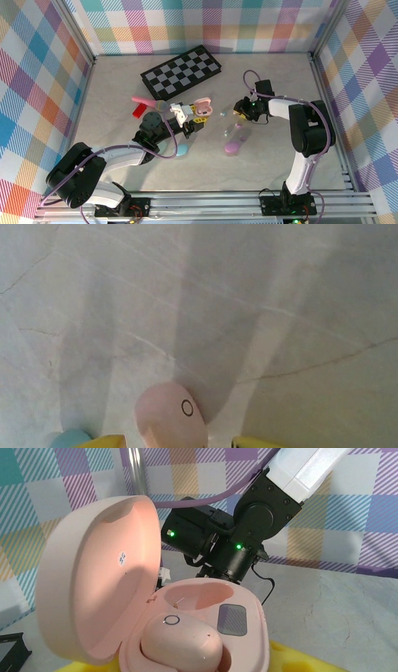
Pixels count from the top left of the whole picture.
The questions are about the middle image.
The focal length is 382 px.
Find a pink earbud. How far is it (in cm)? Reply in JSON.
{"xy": [170, 427], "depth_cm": 9.2}
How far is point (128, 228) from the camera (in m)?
0.098
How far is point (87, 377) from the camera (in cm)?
12.7
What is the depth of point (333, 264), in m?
0.068
